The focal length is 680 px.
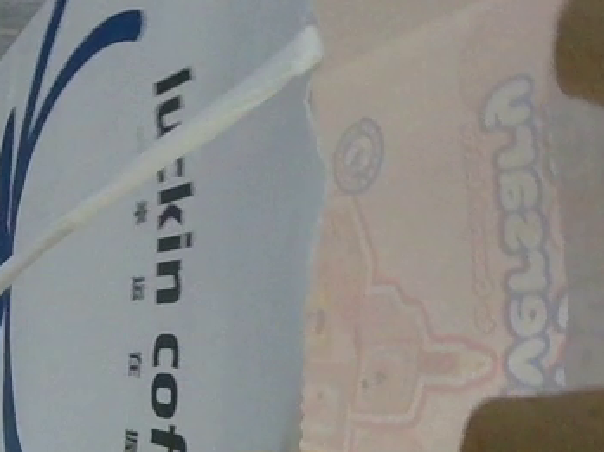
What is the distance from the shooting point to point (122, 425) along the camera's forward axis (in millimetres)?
143

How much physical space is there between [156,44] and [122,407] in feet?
0.255

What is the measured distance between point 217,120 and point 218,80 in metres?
0.013

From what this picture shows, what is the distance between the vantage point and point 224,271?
0.381 ft

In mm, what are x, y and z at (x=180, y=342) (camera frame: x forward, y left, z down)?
(126, 23, 22)

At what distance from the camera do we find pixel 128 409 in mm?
141

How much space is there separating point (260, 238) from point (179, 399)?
3.8 cm

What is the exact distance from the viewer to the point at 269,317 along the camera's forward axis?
4.16 inches

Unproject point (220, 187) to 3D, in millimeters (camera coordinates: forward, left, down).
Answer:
(118, 14, -7)

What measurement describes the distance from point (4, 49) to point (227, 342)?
1.018ft

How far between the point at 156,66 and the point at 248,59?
3.5cm

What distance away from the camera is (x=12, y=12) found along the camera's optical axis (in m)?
0.365

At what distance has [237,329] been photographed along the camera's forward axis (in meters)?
0.112

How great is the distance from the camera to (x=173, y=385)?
127mm

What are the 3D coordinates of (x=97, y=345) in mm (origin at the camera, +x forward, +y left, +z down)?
(154, 47, 28)

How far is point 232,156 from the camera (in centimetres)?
11.6

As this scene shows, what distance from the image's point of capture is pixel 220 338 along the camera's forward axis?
116 millimetres
